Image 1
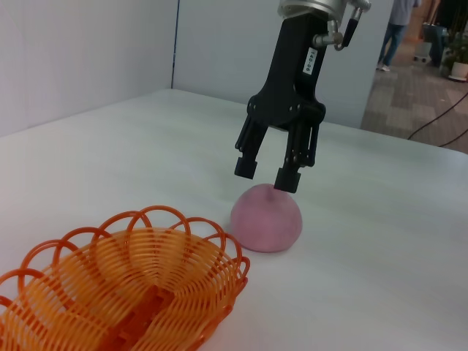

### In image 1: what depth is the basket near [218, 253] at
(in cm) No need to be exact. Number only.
30

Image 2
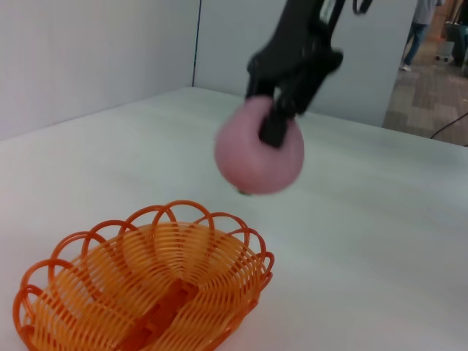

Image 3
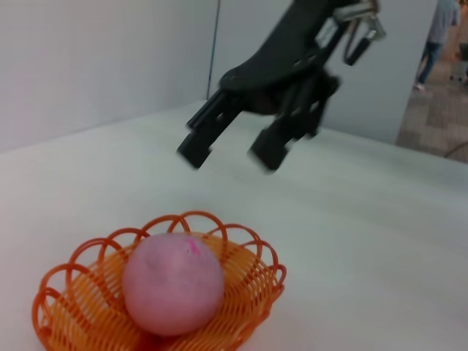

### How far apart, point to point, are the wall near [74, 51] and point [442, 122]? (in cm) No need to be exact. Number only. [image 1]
270

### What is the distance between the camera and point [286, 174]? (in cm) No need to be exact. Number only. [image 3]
56

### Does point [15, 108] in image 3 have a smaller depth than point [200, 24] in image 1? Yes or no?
Yes.

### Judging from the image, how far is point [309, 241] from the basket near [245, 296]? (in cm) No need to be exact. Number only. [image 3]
14

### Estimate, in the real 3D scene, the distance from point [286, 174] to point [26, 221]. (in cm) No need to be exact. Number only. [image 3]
31

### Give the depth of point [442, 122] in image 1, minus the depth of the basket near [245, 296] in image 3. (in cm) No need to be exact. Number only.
251

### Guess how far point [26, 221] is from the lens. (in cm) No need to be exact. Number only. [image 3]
37

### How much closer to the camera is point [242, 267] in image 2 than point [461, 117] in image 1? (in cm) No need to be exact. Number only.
268

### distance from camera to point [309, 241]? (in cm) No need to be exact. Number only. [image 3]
41

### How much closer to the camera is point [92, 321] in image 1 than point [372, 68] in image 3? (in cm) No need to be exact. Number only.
49

